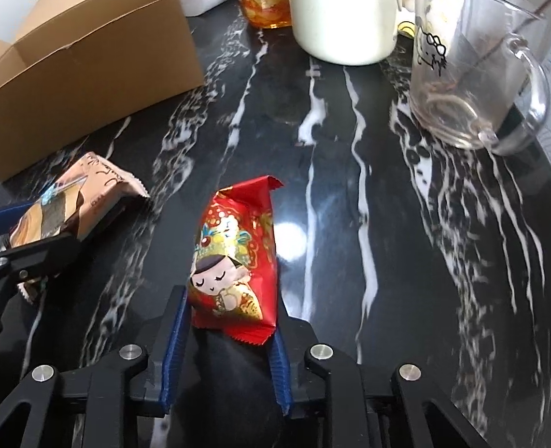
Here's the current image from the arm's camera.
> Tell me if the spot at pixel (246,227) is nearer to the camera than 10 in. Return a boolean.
True
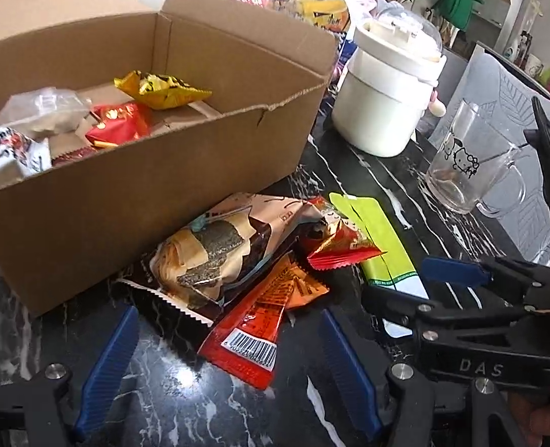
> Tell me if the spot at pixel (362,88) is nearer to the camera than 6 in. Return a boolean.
False
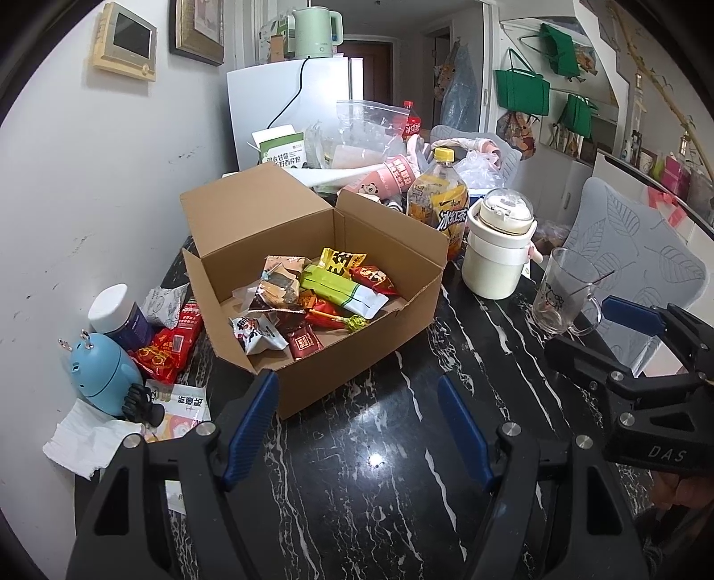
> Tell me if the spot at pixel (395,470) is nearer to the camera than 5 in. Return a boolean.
False
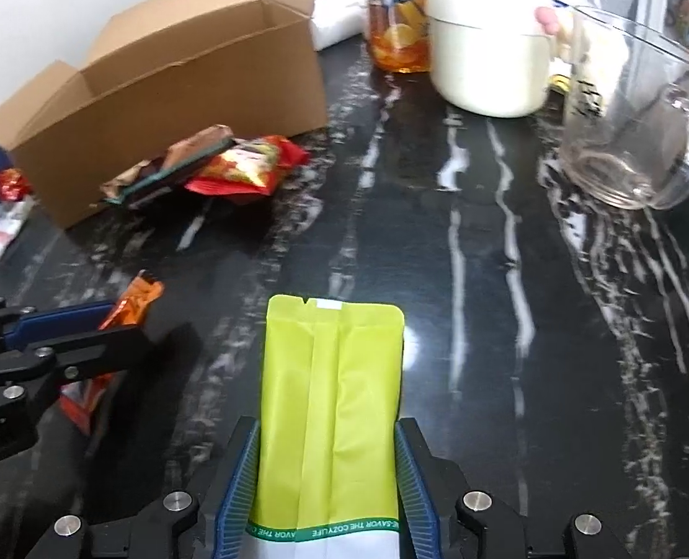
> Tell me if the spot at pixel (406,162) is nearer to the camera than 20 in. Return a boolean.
True
